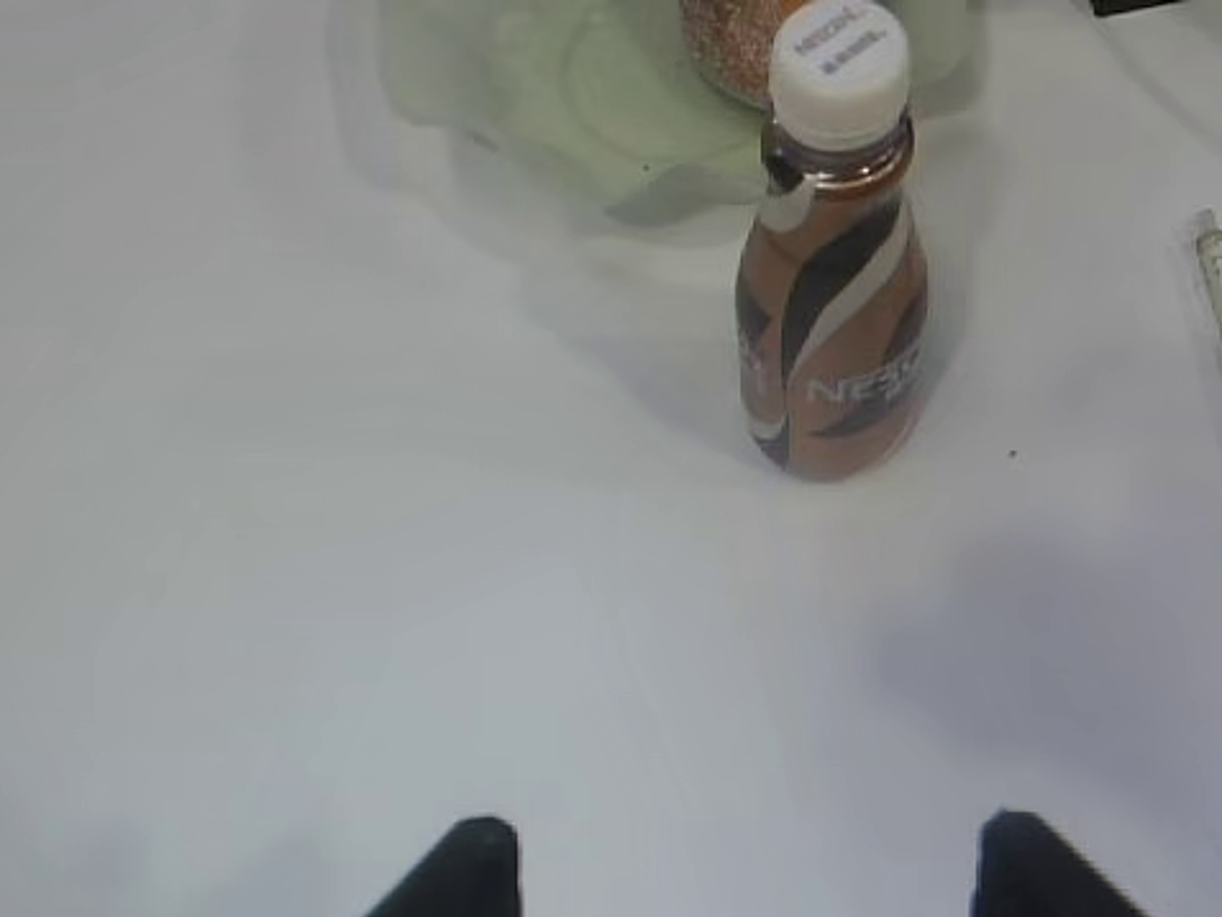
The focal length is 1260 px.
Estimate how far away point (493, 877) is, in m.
0.105
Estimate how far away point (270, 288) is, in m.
0.470
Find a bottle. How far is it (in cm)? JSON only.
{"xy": [831, 280], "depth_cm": 33.1}
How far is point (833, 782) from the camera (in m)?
0.388
